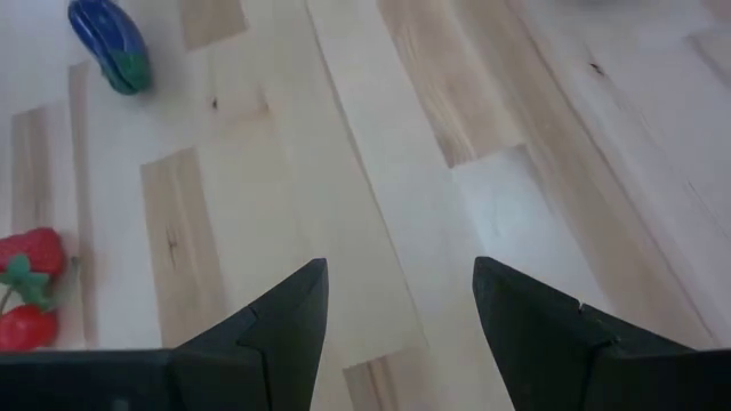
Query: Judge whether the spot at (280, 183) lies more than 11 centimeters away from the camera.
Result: Yes.
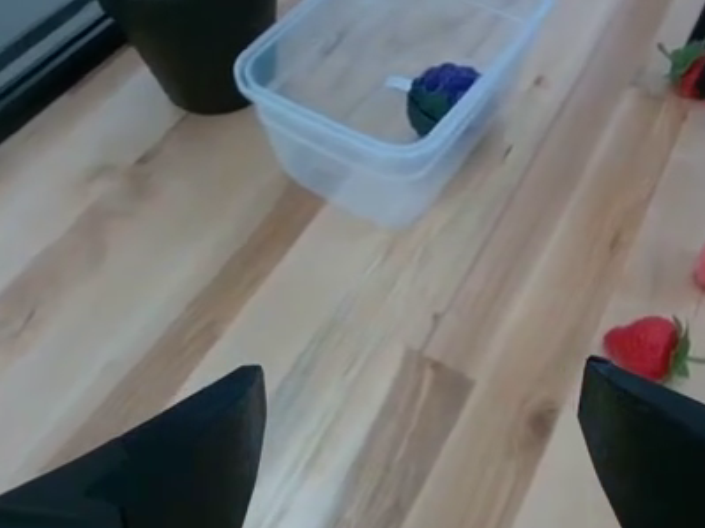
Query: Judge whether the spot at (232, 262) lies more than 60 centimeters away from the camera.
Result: No.
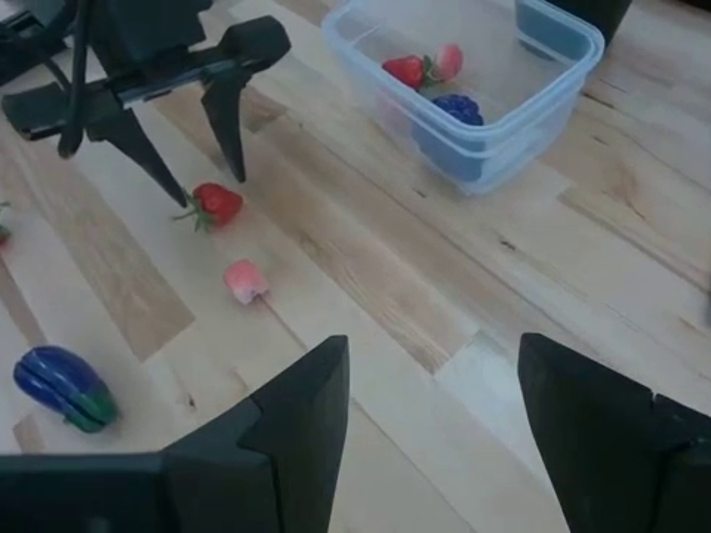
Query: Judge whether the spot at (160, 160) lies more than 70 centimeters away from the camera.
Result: No.
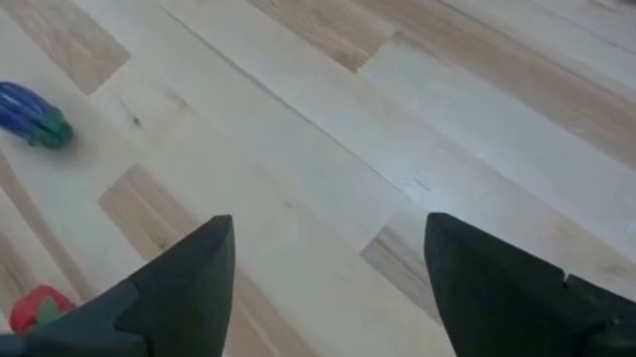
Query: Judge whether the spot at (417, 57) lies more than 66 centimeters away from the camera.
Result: No.
